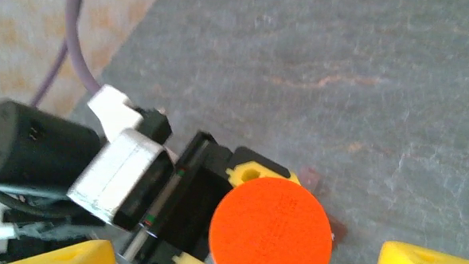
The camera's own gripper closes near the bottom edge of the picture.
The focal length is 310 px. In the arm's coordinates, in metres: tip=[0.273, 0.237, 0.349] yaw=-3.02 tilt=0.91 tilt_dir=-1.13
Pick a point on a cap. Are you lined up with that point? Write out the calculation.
Cap: pixel (271, 241)
Going straight down, the gripper lands at: (278, 258)
Offset right in the picture ≈ -0.003 m
Offset up in the picture ≈ 0.006 m
Picture right, in the arm's axes = (cos(yaw), sin(yaw)) = (cos(-3.02), sin(-3.02)) = (-0.993, -0.121)
Picture up, in the arm's axes = (-sin(yaw), cos(yaw)) = (0.121, -0.993)
Move = offset right × picture right + offset up × picture up = -0.003 × (-0.993, -0.121) + 0.006 × (0.121, -0.993) = (0.004, -0.006) m
New position = tip + move = (0.273, 0.237) + (0.004, -0.006) = (0.277, 0.231) m
Distance to move = √(0.004² + (-0.006)²) = 0.007 m
Lined up (within 0.02 m)? 0.007 < 0.02, so yes
